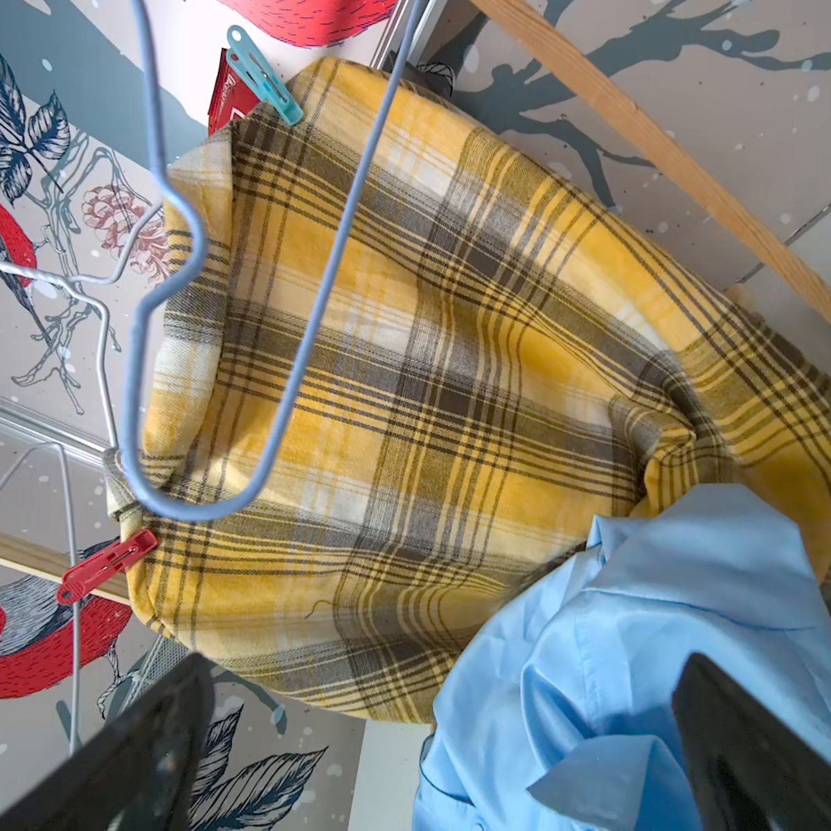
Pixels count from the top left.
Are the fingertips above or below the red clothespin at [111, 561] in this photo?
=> below
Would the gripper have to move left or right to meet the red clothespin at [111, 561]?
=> left
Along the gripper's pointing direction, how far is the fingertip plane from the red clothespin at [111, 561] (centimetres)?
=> 15.5
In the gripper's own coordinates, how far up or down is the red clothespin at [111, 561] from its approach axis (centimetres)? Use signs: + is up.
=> -11.9
